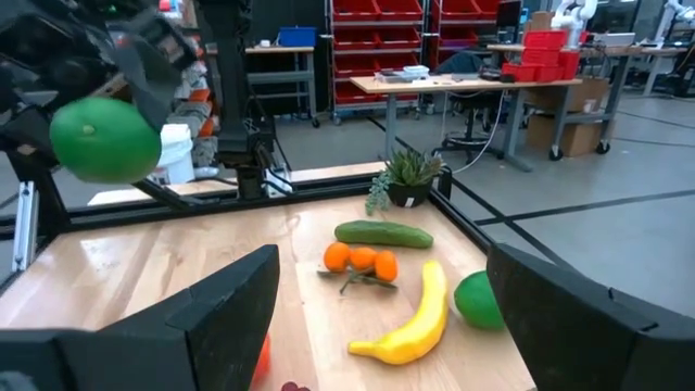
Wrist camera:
### If the image is split into two equal columns numbered 0 and 1 from the right, which holds the green lime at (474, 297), column 1 or column 0?
Column 0.

### After a horizontal flip of this photo, the green lime would be on which side of the gripper: left or right?
Left.

### To grab the banana, should the gripper head right or left in the camera's view?
Right.

